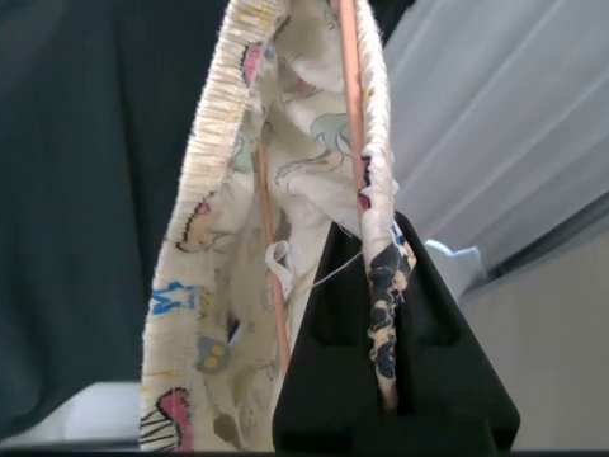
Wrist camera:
Where along the depth axis is the point at x=574, y=51, counting from the camera? [feet] Just the number.
2.8
What's the as-the-crow-flies distance from the point at x=504, y=325 to the point at x=574, y=51? [feet] Just the number.
2.8
Where along the depth axis is the point at x=471, y=142, counting from the camera? [feet] Just the number.
3.6
please estimate depth for the point at x=566, y=264
[feet] Just the number.
3.9
Let me know the depth of the point at x=448, y=217. [feet] Just the number.
4.6
At what distance from the camera does the point at x=537, y=215 appear? [feet] Just the number.
4.6
Estimate the camera's range to the point at x=528, y=239. [feet] Just the number.
5.0
